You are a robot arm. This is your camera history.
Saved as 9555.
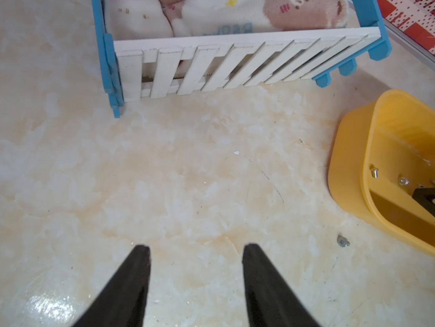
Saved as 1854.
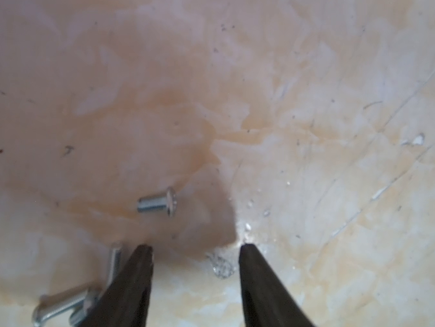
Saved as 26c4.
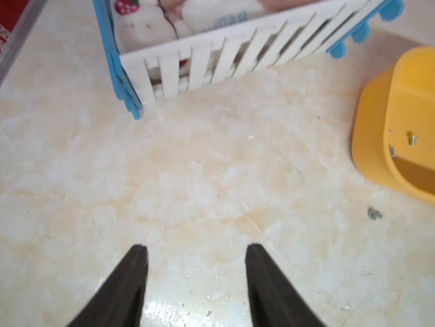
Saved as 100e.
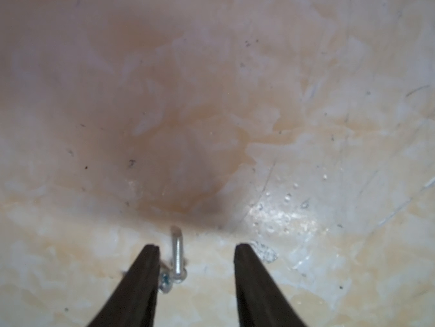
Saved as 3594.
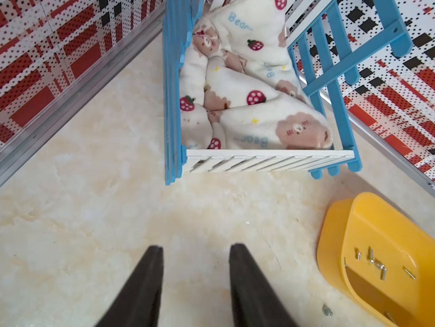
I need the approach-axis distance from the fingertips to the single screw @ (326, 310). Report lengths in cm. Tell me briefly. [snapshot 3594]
That'd be 13.4 cm.
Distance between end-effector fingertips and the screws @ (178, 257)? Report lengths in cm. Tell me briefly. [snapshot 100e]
3.0 cm away.
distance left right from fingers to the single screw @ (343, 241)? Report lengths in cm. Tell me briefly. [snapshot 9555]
20.2 cm to the right or so.
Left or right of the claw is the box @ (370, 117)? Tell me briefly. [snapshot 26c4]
Right.
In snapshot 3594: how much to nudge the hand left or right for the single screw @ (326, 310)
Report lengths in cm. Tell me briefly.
21.8 cm to the right, roughly.
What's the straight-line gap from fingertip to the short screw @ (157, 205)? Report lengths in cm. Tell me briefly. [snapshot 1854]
About 2.7 cm straight-line.
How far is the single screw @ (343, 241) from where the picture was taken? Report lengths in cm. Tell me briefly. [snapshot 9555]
The single screw @ (343, 241) sits about 29.4 cm away.
